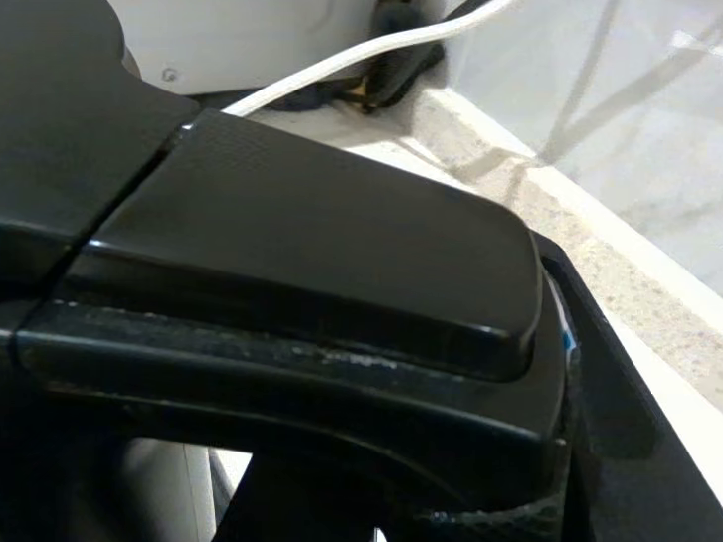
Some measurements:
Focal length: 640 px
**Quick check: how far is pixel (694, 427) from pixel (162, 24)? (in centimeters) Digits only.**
37.5

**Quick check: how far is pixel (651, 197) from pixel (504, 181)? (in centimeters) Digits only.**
9.7

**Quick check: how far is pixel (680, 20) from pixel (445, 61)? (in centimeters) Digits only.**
17.6

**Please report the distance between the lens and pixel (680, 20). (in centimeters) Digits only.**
32.0

